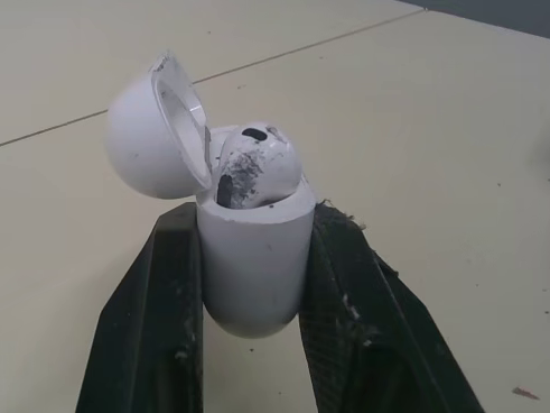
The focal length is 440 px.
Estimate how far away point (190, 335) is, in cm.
6.1
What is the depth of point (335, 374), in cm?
6.6
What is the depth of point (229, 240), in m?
0.070
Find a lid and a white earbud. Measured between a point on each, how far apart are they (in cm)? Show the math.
Lid: at (157, 131), depth ~ 6.6 cm
White earbud: at (259, 165), depth ~ 7.0 cm
Offset across the image ~ 1.6 cm
Depth offset = 7.0 - 6.6 = 0.4 cm
Straight-line distance = sqrt(offset across the image**2 + depth offset**2) = sqrt(1.6**2 + 0.4**2) = 1.6 cm
